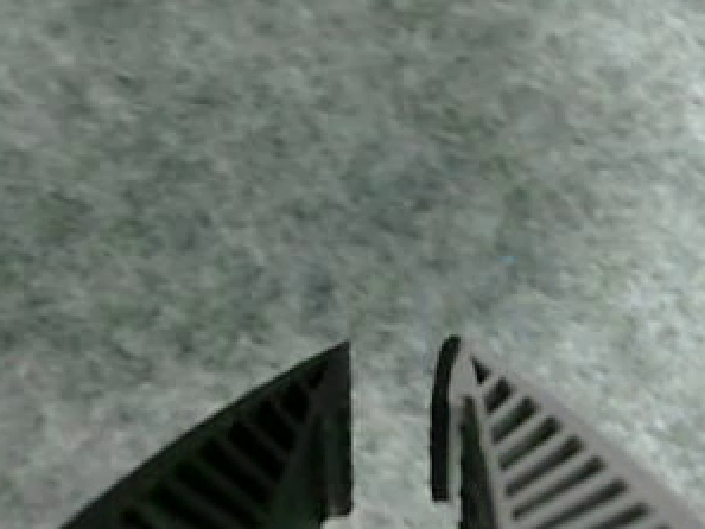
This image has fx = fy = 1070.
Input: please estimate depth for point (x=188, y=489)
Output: approximately 0.104 metres
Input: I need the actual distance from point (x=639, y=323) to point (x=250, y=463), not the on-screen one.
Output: approximately 0.056 metres
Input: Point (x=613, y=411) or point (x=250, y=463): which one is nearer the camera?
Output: point (x=250, y=463)
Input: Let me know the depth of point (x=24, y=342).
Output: approximately 0.132 metres
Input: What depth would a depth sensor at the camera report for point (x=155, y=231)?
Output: approximately 0.134 metres
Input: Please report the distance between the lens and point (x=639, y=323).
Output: approximately 0.137 metres
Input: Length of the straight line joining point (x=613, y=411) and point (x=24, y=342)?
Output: approximately 0.073 metres
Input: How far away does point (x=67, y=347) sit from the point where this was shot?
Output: approximately 0.133 metres
